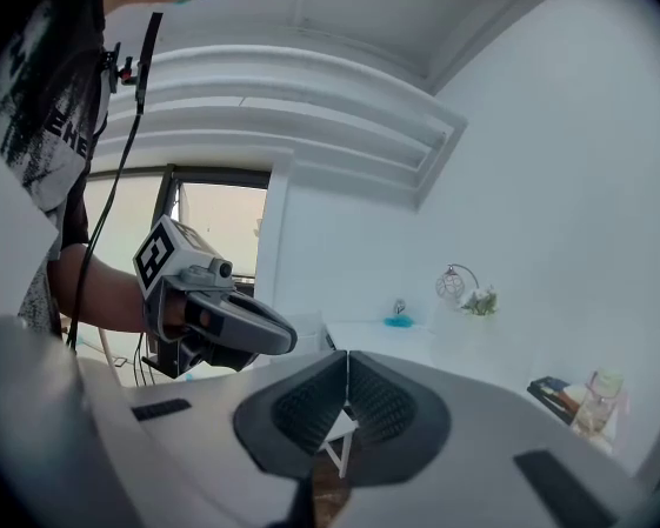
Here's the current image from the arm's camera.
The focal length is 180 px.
Prompt: If I'm looking through this camera, how far away is the surface at (331,220)?
A. 1.093 meters B. 0.403 meters C. 0.664 meters D. 0.245 meters
Response: A

Prompt: I need to know which of the flowers @ (479,303) and the surface at (352,205) is farther from the camera.
A. the surface at (352,205) B. the flowers @ (479,303)
Response: A

Prompt: i need the depth for the surface at (395,151)
A. 1.154 meters B. 0.652 meters
Response: A

Prompt: The surface at (331,220) from the flowers @ (479,303), distance?
A. 1.516 meters B. 2.565 meters C. 0.897 meters D. 0.530 meters
Response: C

Prompt: How far off is the surface at (413,239) from whoever took this picture?
A. 1.199 meters B. 1.872 meters
Response: A

Prompt: what's the real distance the surface at (375,120) to the surface at (395,151)
A. 0.501 meters B. 0.151 meters C. 0.225 meters D. 0.336 meters
Response: D

Prompt: I need to know which is nearer the camera, the surface at (375,120) or the surface at (180,291).
A. the surface at (375,120) B. the surface at (180,291)
Response: B

Prompt: In this photo, does the surface at (285,198) lie less than 0.4 meters from the point the shot was taken from?
A. Yes B. No
Response: B

